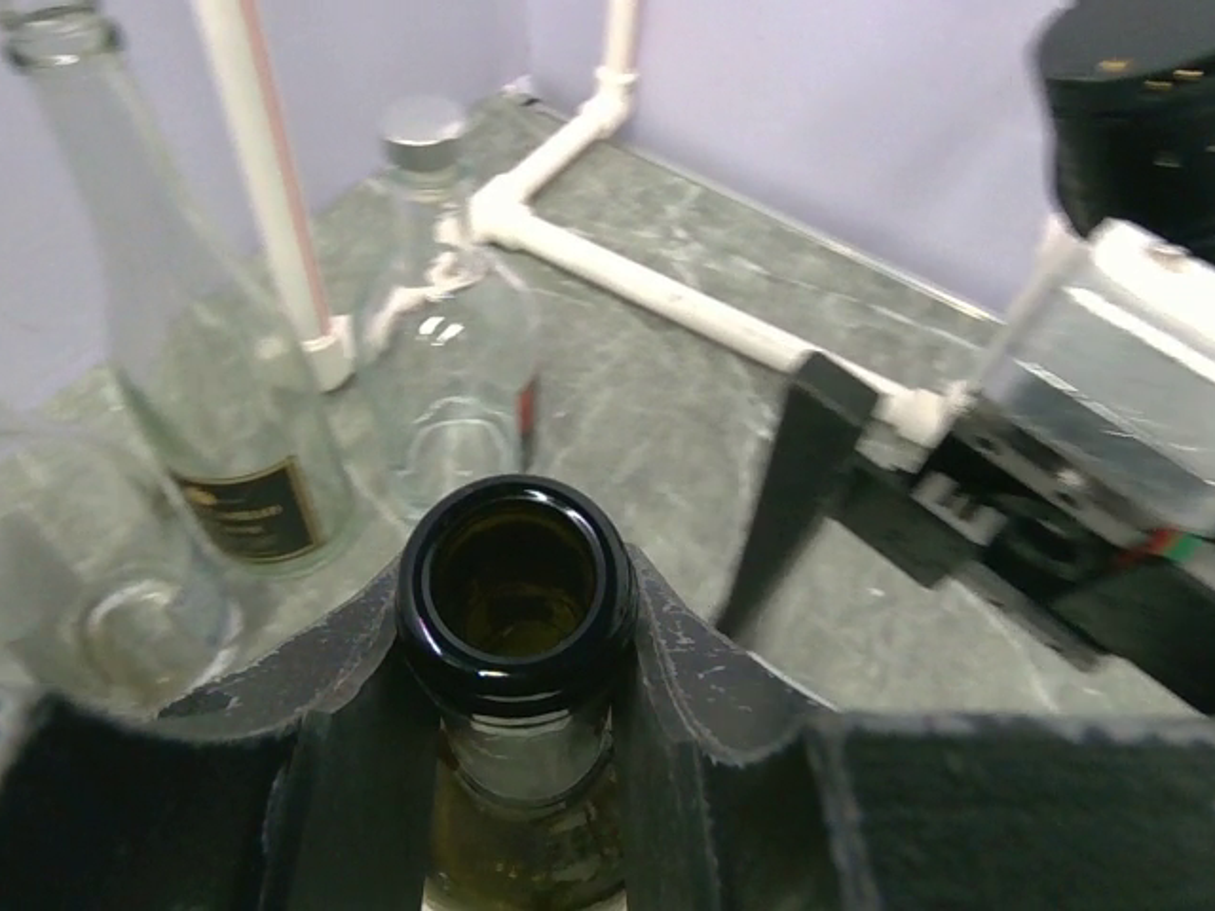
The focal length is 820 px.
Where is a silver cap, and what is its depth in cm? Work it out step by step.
Position in the image: (422, 122)
Opposite edges: (382, 134), (464, 134)
Apparent span = 464 - 382 = 82 px
Physical span: about 3.0 cm
Depth = focal length * physical span / apparent span = 820 * 3.0 / 82 = 30.0 cm
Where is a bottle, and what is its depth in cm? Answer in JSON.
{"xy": [519, 593], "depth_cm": 13.2}
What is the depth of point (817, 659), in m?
0.445
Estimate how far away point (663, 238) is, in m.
0.638
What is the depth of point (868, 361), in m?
0.573
